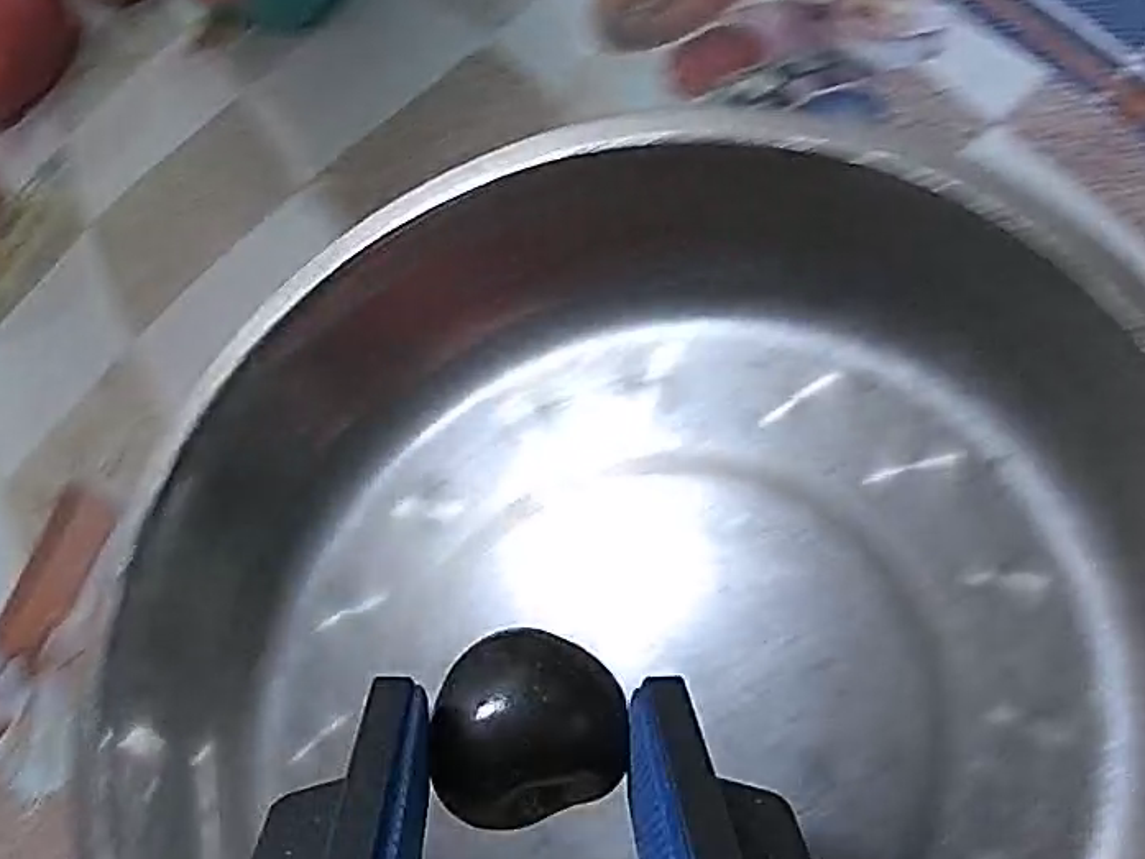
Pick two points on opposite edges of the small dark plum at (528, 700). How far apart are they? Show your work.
Real span: about 2.5 cm
Edges: (528, 629), (528, 826)
Span in the image = 826 - 629 = 197 px
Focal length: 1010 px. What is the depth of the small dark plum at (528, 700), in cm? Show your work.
Depth = focal length * real span / span in the image = 1010 * 2.5 / 197 = 12.8 cm
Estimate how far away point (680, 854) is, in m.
0.08
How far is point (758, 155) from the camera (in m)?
0.18
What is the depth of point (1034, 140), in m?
0.19
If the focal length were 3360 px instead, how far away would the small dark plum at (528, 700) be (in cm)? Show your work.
Depth = focal length * real span / span in the image = 3360 * 2.5 / 197 = 42.6 cm
